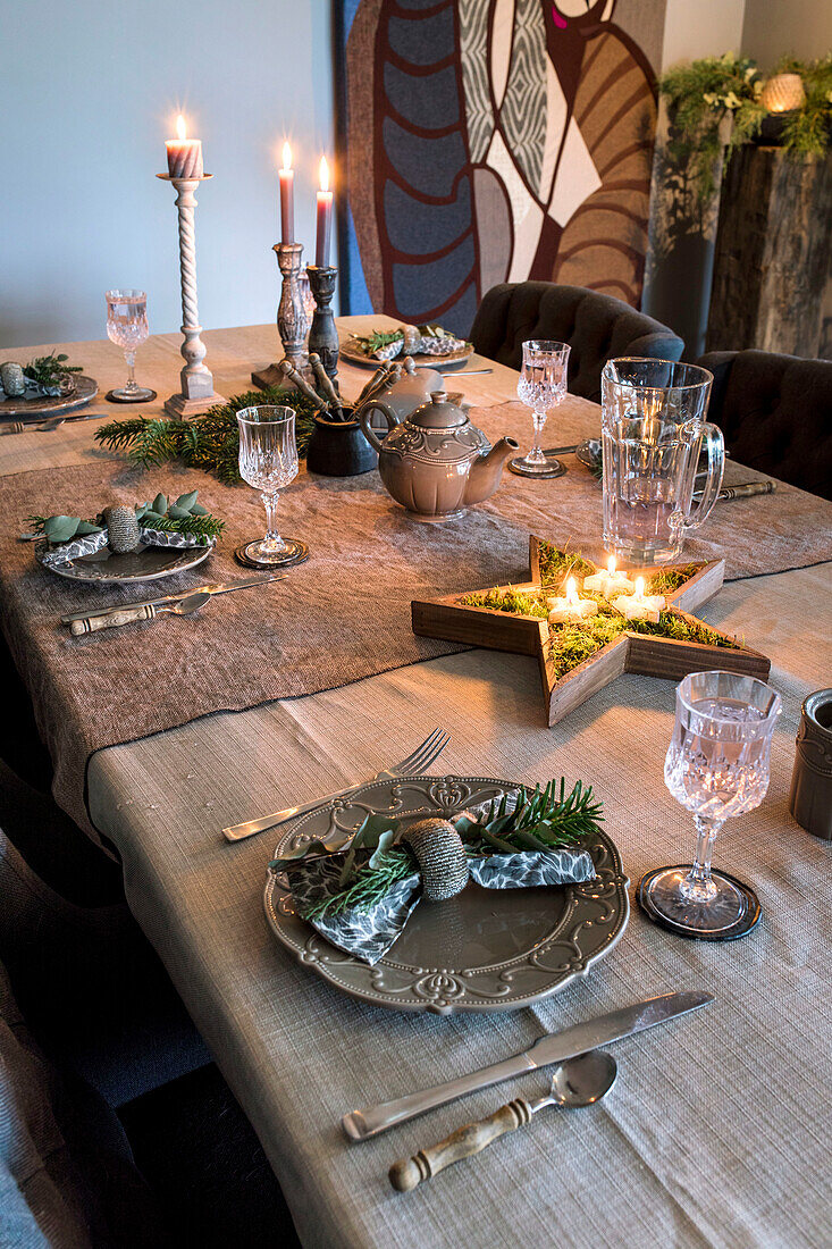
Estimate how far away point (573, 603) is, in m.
1.06
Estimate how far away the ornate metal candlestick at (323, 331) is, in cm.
183.1
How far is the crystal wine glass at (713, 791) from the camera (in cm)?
70.3
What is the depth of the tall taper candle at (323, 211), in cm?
183.0
